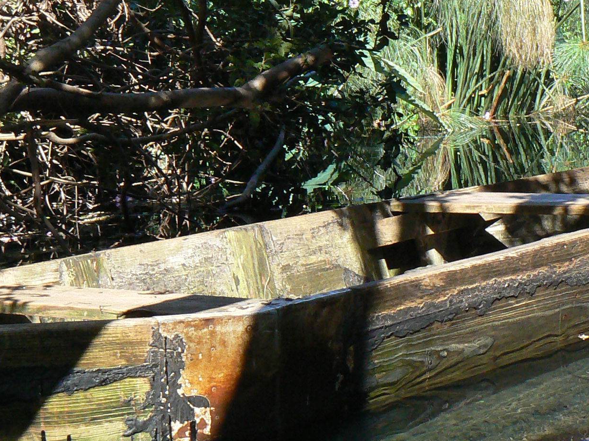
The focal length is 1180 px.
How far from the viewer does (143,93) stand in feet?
16.6

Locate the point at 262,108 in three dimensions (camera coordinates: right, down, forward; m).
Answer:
(-0.18, -0.65, 6.76)

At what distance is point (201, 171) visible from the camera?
7221 mm

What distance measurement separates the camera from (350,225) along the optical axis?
245 inches

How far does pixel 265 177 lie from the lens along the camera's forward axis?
7.53 metres

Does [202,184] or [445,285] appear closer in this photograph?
[445,285]

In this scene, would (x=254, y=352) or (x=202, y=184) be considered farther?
(x=202, y=184)

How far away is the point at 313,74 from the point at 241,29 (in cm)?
86

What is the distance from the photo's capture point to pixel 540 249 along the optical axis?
5309 mm

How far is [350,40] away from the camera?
268 inches

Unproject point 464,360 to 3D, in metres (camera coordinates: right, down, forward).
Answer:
(0.72, 0.59, 5.08)

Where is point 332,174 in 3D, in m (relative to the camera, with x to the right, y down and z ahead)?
(0.28, -0.35, 8.83)

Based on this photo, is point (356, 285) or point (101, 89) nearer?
point (356, 285)

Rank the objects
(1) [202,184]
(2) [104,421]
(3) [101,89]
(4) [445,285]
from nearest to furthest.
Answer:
(2) [104,421]
(4) [445,285]
(3) [101,89]
(1) [202,184]

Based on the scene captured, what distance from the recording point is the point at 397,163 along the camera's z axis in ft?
39.6

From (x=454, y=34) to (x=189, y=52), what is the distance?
30.3 ft

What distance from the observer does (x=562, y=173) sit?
25.1 feet

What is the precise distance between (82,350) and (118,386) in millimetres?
199

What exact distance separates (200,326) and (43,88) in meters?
1.48

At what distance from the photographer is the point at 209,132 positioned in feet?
23.3

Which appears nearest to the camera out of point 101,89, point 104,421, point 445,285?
point 104,421

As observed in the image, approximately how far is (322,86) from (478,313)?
2425 millimetres

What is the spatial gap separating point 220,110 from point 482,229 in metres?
1.65
